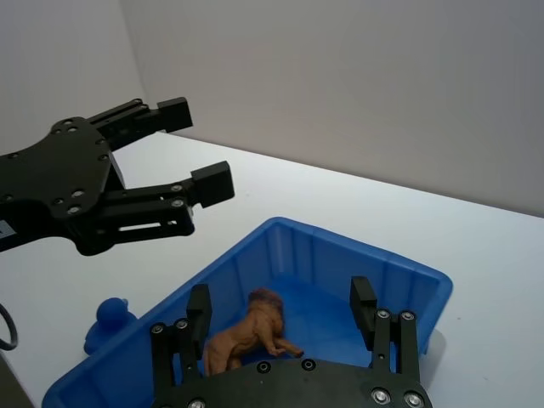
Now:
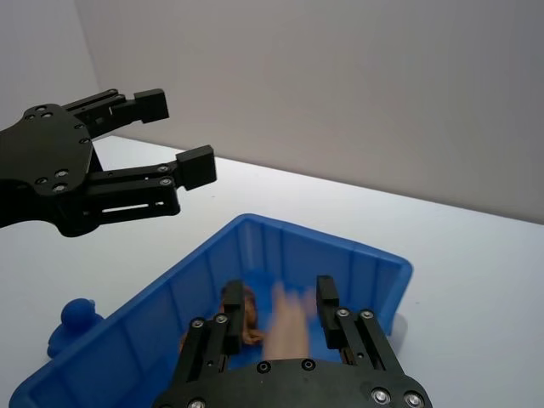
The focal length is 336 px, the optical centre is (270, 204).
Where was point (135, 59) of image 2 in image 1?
[174, 57]
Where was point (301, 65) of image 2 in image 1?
[339, 59]
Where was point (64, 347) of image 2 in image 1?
[98, 345]
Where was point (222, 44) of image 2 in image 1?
[258, 40]
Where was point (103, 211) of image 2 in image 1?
[119, 229]
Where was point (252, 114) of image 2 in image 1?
[288, 110]
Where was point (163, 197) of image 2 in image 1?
[176, 216]
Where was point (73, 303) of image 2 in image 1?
[107, 302]
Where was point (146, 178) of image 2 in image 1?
[161, 197]
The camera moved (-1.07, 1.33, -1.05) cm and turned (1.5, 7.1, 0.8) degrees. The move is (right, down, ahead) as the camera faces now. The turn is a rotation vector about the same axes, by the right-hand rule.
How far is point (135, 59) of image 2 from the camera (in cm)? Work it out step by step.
Same point in image 1: (174, 57)
Lens distortion: small
Corrected for the turn = (174, 57) rotated by (-1.5, -7.1, -0.8) degrees = (126, 63)
Parallax in x = 126 - 135 = -9 px, too small to triangulate
Estimated depth ≈ 67.6 cm
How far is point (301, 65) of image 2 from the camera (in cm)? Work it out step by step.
Same point in image 1: (339, 59)
Lens distortion: small
Corrected for the turn = (339, 59) rotated by (-1.5, -7.1, -0.8) degrees = (294, 71)
Parallax in x = 294 - 301 = -7 px, too small to triangulate
Estimated depth ≈ 50.9 cm
